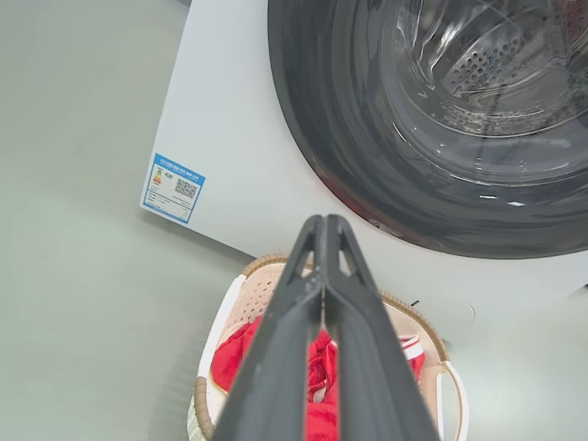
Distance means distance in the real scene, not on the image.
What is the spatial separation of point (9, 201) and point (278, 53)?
45.2cm

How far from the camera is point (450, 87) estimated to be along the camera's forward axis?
40.8 cm

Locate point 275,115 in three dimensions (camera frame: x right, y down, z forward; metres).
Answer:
(-0.021, -0.120, 0.440)

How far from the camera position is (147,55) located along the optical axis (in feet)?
2.951

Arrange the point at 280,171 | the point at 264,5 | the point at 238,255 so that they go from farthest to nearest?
the point at 238,255 > the point at 280,171 > the point at 264,5

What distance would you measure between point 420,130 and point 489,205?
0.418 feet

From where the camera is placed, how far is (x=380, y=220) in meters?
0.467

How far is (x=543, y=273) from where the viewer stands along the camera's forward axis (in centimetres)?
51.1

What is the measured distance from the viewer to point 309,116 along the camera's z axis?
1.325 ft

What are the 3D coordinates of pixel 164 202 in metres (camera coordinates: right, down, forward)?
(-0.193, -0.027, 0.588)

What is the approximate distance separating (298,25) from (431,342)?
426mm

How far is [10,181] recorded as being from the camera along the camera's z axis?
1.886 feet

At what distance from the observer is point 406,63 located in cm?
38.9

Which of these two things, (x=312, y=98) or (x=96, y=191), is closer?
(x=312, y=98)

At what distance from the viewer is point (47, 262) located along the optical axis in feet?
1.732

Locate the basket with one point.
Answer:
(257, 292)

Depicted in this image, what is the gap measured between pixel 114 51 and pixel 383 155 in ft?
2.379

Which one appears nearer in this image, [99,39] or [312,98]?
[312,98]
